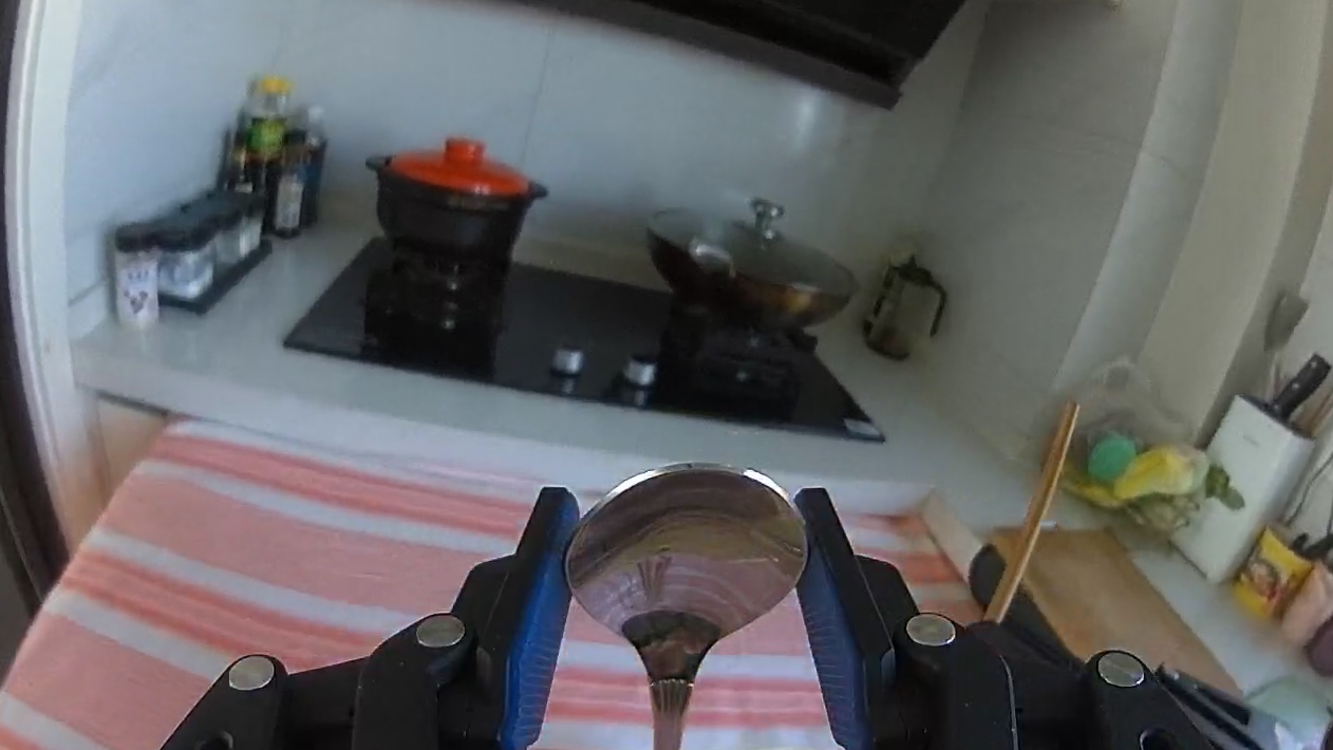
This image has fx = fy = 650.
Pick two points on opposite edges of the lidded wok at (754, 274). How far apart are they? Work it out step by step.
True span ≈ 25.1 cm
Edge pixels: (682, 210), (812, 326)
Span in pixels = √((812 − 682)² + (326 − 210)²) = 174 px
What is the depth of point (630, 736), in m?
0.40
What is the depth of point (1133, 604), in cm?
54.9
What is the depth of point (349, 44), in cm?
91.8
